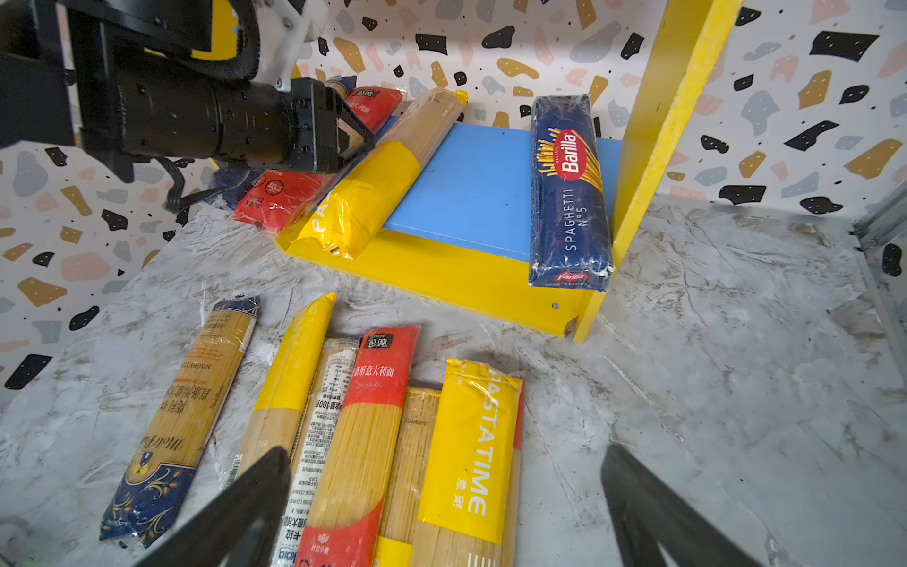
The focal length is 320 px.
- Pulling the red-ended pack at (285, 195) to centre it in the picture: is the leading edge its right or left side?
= right
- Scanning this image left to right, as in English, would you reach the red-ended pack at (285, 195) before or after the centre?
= before
